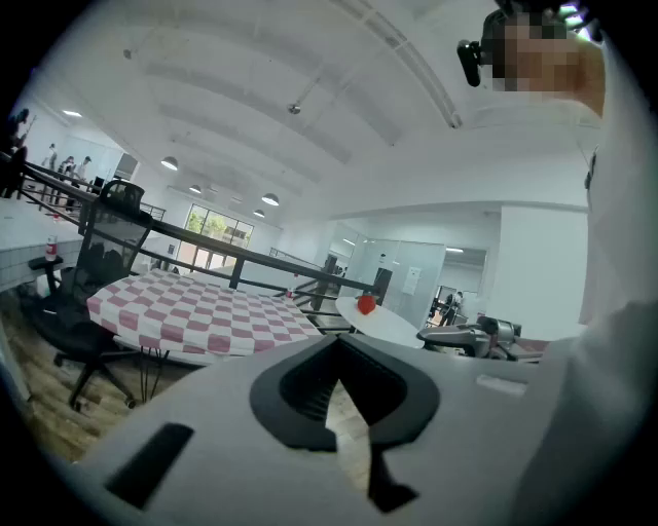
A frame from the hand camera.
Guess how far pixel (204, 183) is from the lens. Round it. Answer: 495 cm or so.
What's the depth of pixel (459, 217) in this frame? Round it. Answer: That's 321 cm.
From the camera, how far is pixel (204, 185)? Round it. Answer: It's roughly 502 cm from the lens.
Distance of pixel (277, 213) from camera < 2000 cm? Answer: Yes
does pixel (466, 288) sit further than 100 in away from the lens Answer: Yes
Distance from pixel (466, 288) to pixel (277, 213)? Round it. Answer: Around 880 cm.
